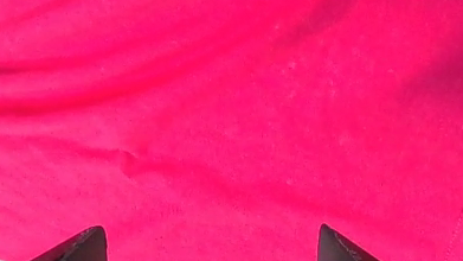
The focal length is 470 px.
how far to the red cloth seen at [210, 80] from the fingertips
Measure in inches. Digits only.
4.0
